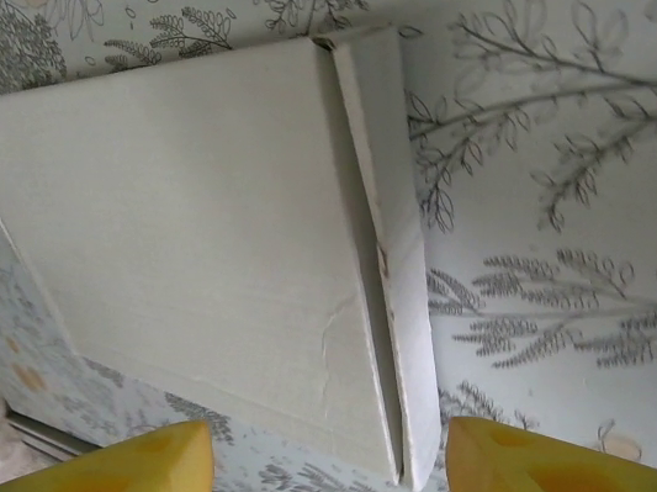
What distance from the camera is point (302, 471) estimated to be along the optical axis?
0.241 metres

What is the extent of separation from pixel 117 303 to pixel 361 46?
147 mm

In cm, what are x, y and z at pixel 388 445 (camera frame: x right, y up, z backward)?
(1.8, -5.9, -14.0)

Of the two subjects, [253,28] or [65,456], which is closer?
[253,28]

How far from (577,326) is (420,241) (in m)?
0.045

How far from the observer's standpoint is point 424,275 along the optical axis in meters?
0.135

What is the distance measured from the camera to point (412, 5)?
0.109 metres

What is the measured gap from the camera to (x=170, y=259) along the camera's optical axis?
6.02 inches

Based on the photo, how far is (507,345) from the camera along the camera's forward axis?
137mm

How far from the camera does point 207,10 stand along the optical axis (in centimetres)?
14.1

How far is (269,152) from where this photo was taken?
0.361 feet

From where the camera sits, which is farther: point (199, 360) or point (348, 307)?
point (199, 360)

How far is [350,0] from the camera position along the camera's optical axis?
4.57 inches

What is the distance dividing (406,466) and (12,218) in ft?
0.631

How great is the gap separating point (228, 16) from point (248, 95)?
4.6cm

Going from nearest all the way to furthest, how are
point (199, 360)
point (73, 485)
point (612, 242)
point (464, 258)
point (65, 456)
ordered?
point (73, 485) → point (612, 242) → point (464, 258) → point (199, 360) → point (65, 456)

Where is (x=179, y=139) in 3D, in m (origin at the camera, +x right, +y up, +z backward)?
(-0.039, 0.027, -0.124)

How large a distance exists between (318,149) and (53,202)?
12.8 centimetres

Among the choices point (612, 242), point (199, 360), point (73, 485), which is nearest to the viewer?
point (73, 485)

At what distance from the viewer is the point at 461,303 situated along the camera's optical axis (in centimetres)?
13.9

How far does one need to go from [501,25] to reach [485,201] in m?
0.040

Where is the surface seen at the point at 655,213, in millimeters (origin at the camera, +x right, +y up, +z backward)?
(69, 7, -101)

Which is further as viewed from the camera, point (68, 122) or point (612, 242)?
point (68, 122)
